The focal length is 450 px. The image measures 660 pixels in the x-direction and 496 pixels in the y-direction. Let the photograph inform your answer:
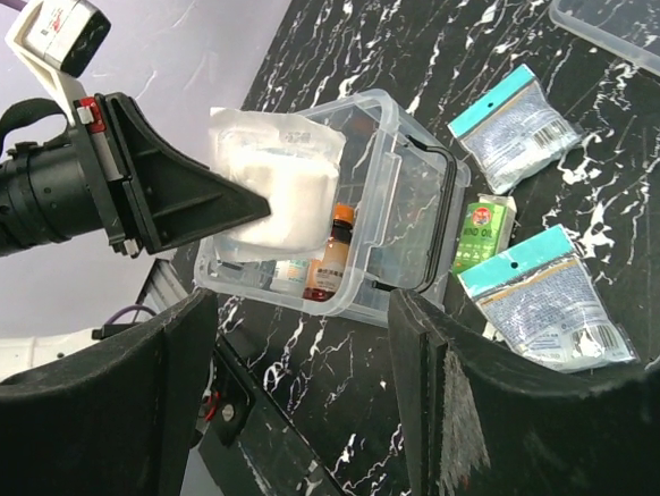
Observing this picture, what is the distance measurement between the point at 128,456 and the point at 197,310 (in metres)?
0.050

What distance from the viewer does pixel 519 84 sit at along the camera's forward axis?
372mm

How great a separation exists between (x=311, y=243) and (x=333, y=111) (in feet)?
0.356

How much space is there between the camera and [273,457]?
0.459 meters

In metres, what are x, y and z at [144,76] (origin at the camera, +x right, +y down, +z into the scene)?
(-0.288, -0.266, 0.685)

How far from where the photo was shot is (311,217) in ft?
1.044

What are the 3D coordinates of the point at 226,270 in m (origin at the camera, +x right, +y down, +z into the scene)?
(-0.104, 0.023, 0.447)

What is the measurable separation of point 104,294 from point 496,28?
71.8cm

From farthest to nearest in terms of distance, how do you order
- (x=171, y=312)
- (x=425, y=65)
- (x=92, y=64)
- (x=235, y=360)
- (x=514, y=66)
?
(x=92, y=64) → (x=235, y=360) → (x=425, y=65) → (x=514, y=66) → (x=171, y=312)

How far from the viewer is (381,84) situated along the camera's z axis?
0.507 meters

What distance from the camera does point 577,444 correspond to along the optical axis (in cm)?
4.8

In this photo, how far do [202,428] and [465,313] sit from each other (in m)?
0.377

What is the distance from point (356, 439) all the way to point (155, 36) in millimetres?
637

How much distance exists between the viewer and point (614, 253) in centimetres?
29.0

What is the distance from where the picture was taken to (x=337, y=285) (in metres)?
0.417

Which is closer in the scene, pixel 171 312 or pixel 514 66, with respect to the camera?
pixel 171 312

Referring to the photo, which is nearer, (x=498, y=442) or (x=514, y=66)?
(x=498, y=442)

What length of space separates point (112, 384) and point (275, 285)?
0.390 m

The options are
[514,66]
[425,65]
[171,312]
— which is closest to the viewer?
[171,312]

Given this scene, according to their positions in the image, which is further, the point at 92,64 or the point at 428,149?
the point at 92,64

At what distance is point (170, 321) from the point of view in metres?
0.107

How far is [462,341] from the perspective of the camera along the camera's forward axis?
94 mm

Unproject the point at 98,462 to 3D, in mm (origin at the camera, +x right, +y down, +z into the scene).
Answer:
(-35, 33, 67)
